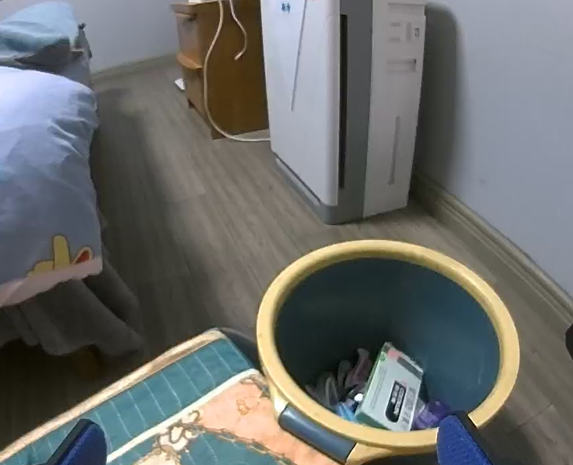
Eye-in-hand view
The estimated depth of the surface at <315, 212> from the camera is 102.1 centimeters.
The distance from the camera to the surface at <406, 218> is 100.2 centimeters.
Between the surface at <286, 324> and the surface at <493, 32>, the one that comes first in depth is the surface at <286, 324>.
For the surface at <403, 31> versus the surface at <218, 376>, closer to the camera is the surface at <218, 376>.
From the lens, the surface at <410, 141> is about 93.1 centimeters away.
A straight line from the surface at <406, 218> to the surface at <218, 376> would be 75.3 centimeters long.
